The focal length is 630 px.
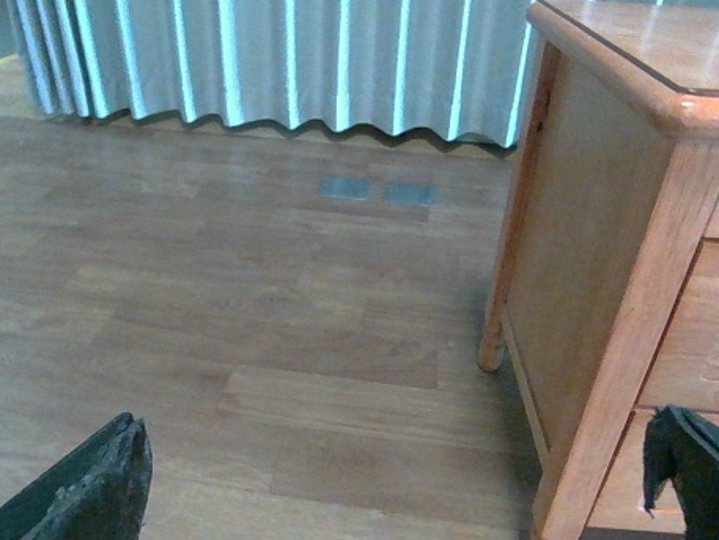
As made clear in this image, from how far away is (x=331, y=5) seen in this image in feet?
5.896

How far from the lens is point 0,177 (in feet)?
5.385

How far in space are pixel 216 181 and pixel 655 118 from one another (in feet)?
4.552

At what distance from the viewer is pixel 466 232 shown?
4.731ft

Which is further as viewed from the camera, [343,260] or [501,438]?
[343,260]

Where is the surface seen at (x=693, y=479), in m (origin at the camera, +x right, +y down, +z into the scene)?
(0.048, 0.030, 0.091)

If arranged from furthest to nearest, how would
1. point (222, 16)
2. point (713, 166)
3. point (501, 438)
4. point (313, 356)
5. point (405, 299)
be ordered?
point (222, 16) → point (405, 299) → point (313, 356) → point (501, 438) → point (713, 166)

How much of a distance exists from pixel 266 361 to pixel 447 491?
364mm

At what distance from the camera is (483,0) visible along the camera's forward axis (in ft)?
5.891

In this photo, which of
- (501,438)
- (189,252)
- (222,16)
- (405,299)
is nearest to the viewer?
(501,438)

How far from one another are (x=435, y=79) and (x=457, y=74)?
0.218ft

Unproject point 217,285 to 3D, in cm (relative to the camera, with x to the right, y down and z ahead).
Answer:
(-27.0, 3.0, 118.8)

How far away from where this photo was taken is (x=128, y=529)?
87 millimetres

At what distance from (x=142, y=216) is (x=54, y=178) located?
38.1cm

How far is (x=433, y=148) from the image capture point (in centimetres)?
193.1

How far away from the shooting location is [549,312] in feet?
2.223

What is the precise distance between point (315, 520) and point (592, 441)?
34.7cm

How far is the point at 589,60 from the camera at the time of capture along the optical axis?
1.702ft

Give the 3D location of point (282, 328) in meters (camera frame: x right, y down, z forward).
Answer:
(-0.133, 0.101, 1.073)

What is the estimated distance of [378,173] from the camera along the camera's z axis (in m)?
1.744

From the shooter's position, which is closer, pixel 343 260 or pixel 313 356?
pixel 313 356

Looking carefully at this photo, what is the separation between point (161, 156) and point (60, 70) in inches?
18.41

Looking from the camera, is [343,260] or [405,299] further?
[343,260]
